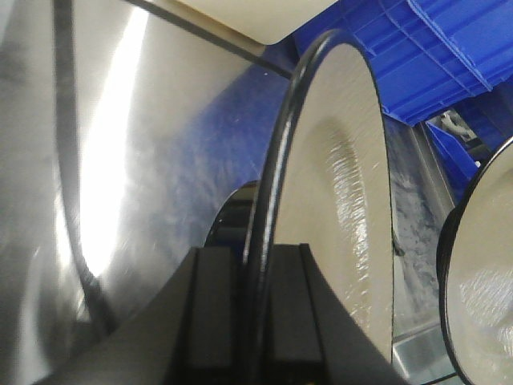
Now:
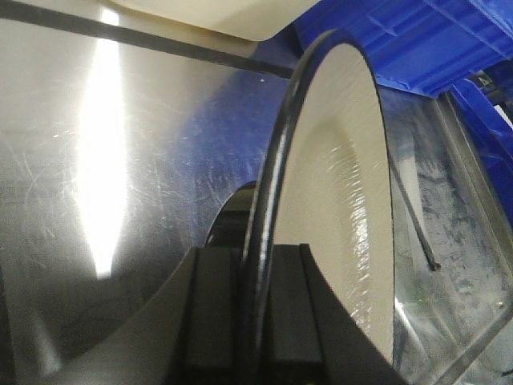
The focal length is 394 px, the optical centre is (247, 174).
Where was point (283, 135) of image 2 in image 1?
moved
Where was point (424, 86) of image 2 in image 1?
[401, 112]
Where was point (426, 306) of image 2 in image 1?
hidden
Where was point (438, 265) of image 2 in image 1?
[403, 252]
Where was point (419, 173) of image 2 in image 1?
[392, 179]
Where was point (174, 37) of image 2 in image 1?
[203, 25]
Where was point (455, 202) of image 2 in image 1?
[423, 211]
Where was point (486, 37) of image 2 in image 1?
[451, 70]
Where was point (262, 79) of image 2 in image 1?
[266, 72]
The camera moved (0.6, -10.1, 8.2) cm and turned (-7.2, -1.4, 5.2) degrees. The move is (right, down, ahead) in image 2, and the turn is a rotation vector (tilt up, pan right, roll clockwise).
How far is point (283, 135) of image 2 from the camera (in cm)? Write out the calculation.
Same point in image 1: it moved, so can't triangulate
Depth by eye ≈ 9.7 cm
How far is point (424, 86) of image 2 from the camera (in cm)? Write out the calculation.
Same point in image 1: (401, 112)
Lens distortion: small
Without the rotation = (401, 112) rotated by (7.2, 1.4, -5.2) degrees = (408, 44)
Disparity in y = 44 - 86 = -42 px
Pixels from centre = 44 - 174 = -130 px
Depth = (focal length × move down - pixels from centre × move ahead) / disparity = (394 × (-10.1) - (-130) × 8.2) / (-42) = (-3979.4 - (-1066)) / (-42) = -2913.4 / (-42) = 69.4 cm
